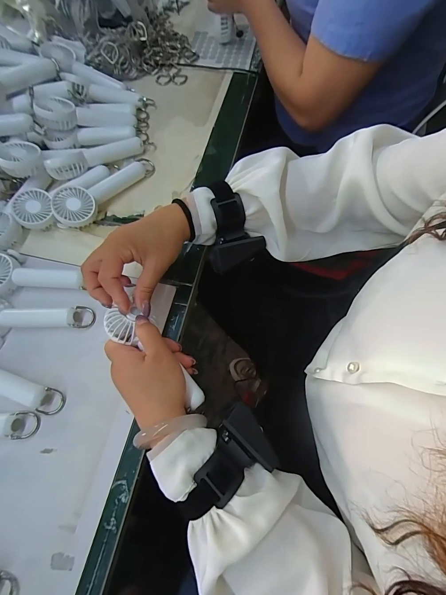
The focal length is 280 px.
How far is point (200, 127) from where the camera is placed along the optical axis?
483mm

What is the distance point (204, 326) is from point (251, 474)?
0.843 metres

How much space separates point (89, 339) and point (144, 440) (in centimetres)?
16.1

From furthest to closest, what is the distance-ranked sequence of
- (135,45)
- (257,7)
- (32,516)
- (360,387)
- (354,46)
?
(135,45) > (257,7) > (354,46) > (32,516) > (360,387)

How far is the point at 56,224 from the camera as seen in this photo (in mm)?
417

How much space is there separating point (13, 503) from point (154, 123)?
0.571 m

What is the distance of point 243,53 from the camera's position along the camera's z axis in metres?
0.558

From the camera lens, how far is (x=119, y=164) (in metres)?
0.456

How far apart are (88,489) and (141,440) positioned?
4.37 inches

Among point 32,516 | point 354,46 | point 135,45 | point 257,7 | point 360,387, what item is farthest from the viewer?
point 135,45

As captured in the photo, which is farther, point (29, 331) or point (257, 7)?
point (257, 7)

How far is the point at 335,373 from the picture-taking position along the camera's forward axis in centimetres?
25.2

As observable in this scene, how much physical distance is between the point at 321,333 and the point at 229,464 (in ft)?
0.788

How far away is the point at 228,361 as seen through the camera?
103.8 cm

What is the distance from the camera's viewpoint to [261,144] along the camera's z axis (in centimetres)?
76.6

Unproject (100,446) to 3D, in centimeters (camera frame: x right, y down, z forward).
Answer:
(-13.8, 16.8, 31.4)

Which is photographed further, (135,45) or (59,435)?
(135,45)

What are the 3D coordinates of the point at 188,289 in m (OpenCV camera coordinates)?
(-0.046, -0.011, 0.375)

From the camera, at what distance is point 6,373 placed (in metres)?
0.331

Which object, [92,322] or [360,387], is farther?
[92,322]

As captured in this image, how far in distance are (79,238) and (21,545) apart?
0.362 metres

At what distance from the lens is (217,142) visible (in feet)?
1.546

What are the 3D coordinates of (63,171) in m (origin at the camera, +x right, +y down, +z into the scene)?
(-0.237, -0.188, 0.413)
